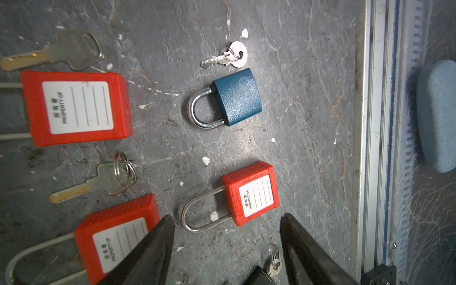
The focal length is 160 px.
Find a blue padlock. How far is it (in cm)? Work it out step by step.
Position in the image: (235, 90)
Endpoints: (188, 115), (257, 89)
Size in pixels = √((257 - 188)² + (115 - 89)²) = 74 px
True size ≈ 6.2 cm
Distance from the camera = focal length × true size / size in pixels = 160 × 6.2 / 74 = 13.4 cm
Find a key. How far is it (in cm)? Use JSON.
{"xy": [73, 49], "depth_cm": 10.4}
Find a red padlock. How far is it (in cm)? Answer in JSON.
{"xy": [249, 186], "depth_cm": 13.8}
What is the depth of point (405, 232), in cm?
26.7
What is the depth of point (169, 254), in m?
0.09
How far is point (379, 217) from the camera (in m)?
0.24
